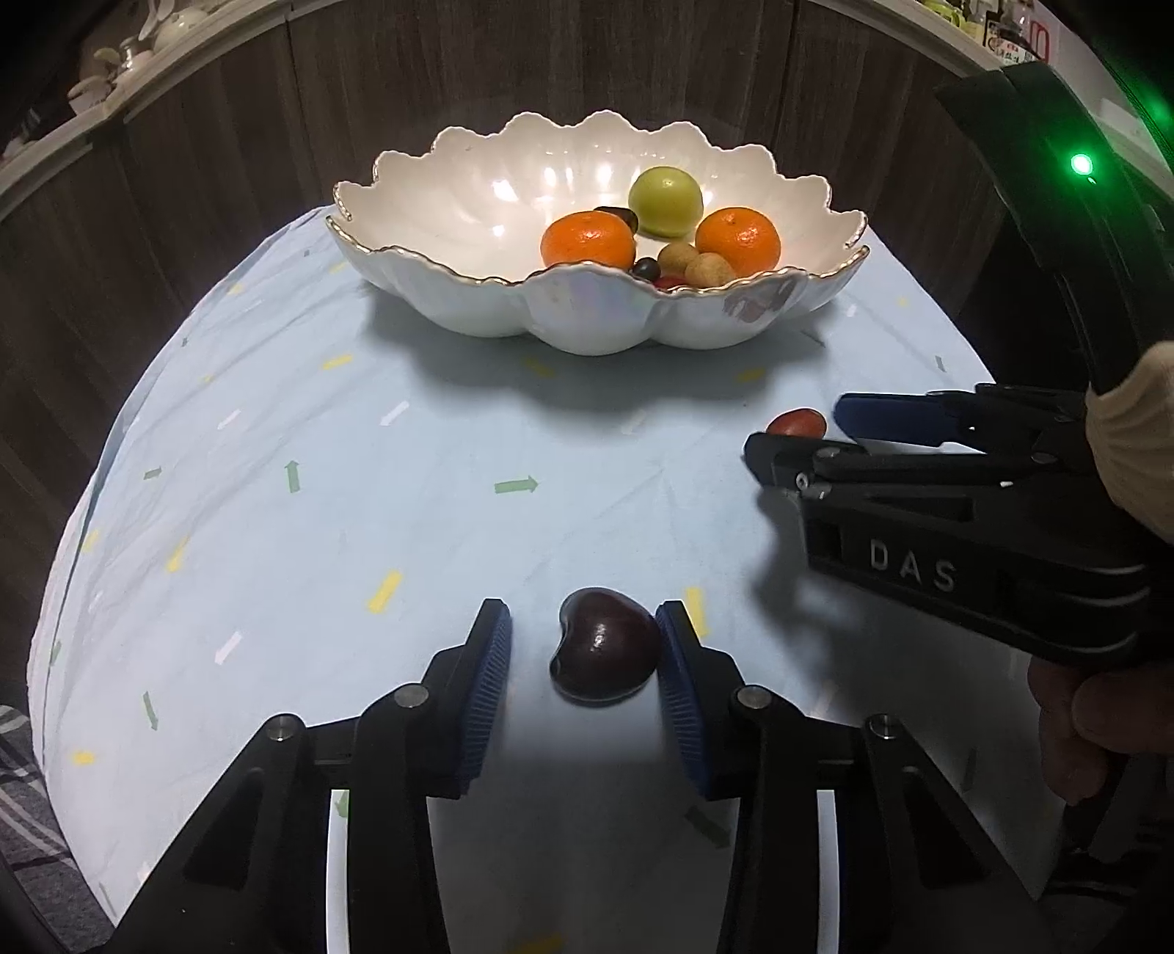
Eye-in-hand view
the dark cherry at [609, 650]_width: 25 mm
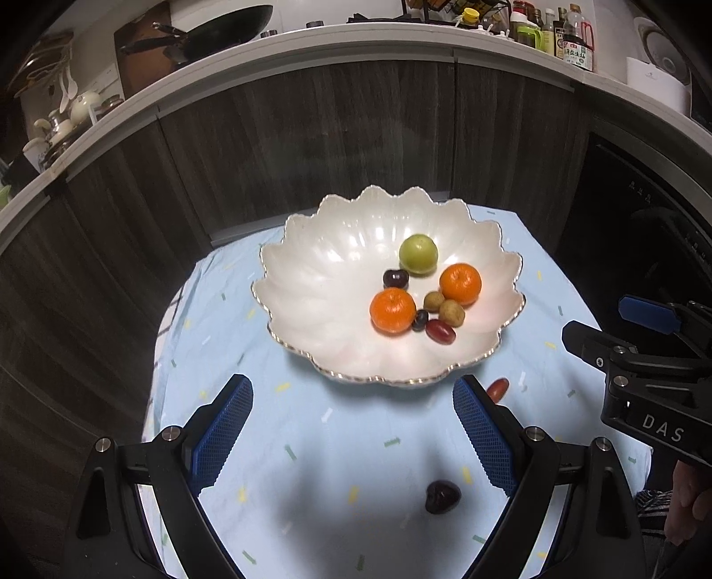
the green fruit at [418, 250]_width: 47 mm
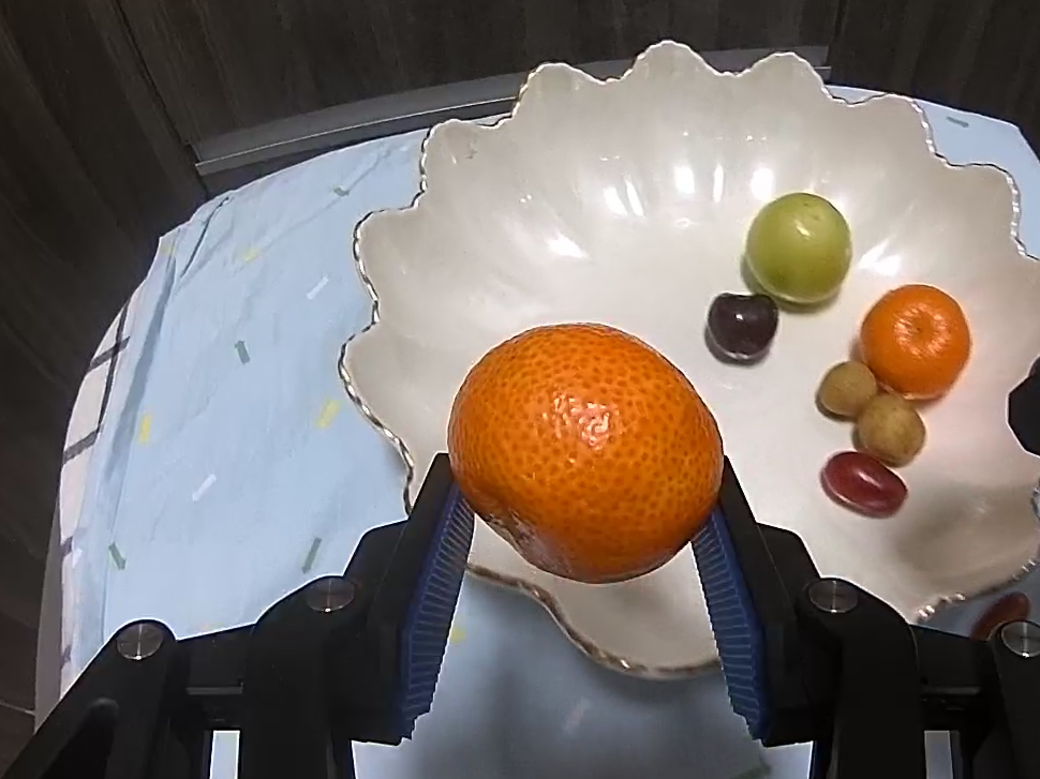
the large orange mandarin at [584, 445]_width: 42 mm
